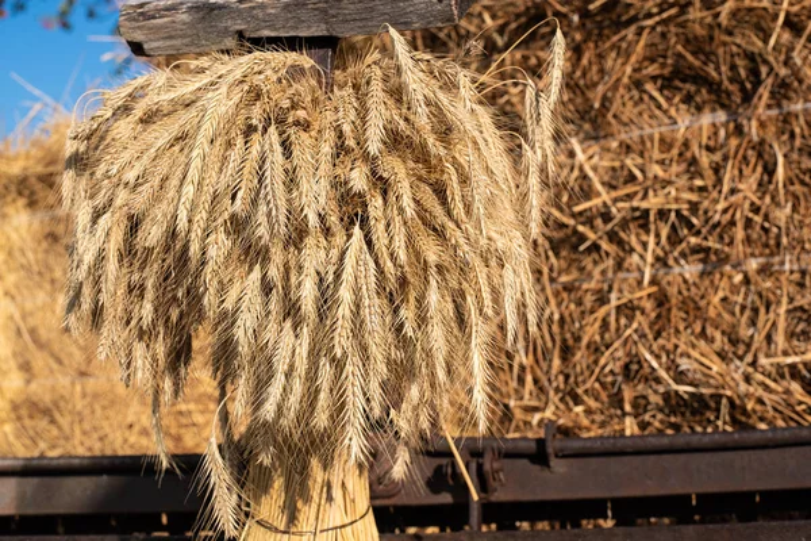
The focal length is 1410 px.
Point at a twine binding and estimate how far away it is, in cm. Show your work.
Pixel: (312, 532)
Edges: (257, 524), (371, 511)
Size in the image = sqrt((371 - 257)**2 + (524 - 511)**2) = 115 px
True size ~ 11.4 cm
Distance from the camera = focal length * true size / size in the image = 1410 * 11.4 / 115 = 139.8 cm
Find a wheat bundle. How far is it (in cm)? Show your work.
Pixel: (307, 261)
Edges: (68, 208), (538, 310)
Size in the image = sqrt((538 - 68)**2 + (310 - 208)**2) = 481 px
True size ~ 44.5 cm
Distance from the camera = focal length * true size / size in the image = 1410 * 44.5 / 481 = 130.4 cm
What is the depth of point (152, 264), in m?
1.316
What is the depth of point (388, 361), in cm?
130.1
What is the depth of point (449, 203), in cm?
128.3
